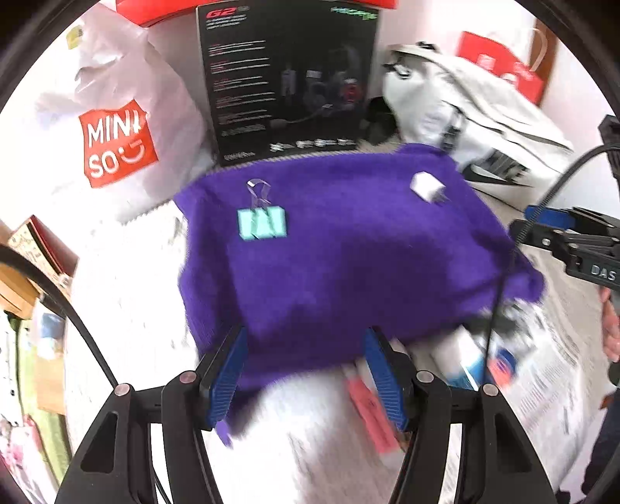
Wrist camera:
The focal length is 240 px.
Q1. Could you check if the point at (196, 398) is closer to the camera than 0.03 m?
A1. No.

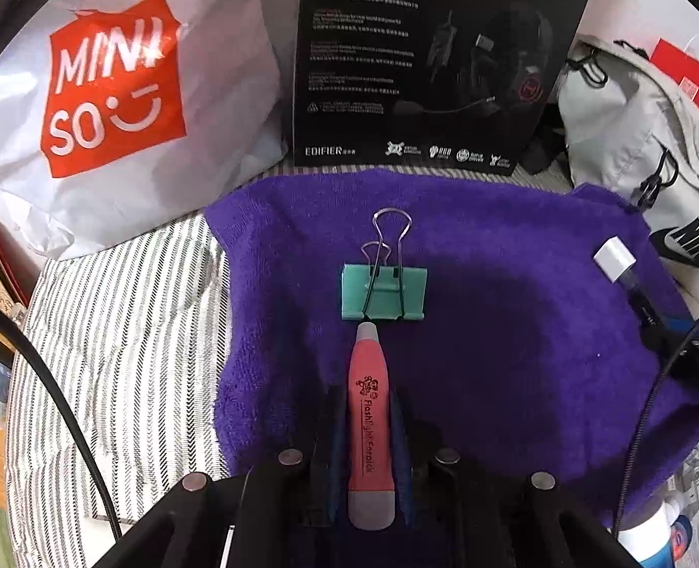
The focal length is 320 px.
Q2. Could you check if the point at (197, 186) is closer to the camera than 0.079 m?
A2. No.

